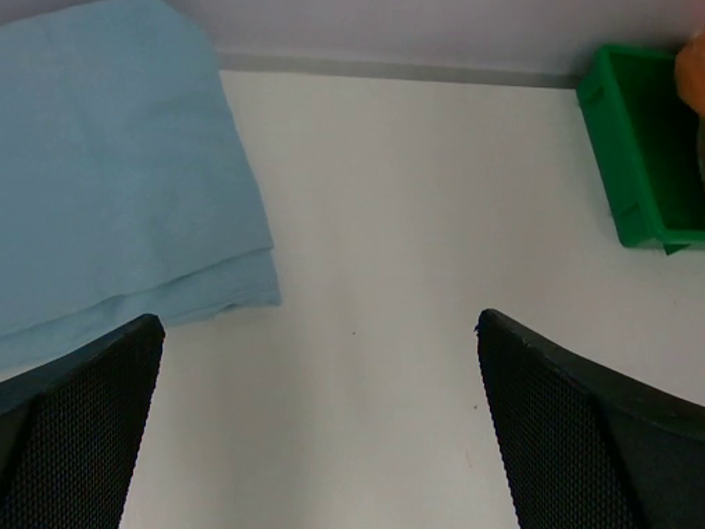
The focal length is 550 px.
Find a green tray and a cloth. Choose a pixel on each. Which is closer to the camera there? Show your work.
Green tray: at (668, 195), depth ≈ 62.9 cm
Cloth: at (64, 190), depth ≈ 42.5 cm
Depths: 42.5 < 62.9
Closer: cloth
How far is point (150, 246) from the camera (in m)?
0.43
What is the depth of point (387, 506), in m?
0.43
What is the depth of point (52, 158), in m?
0.43
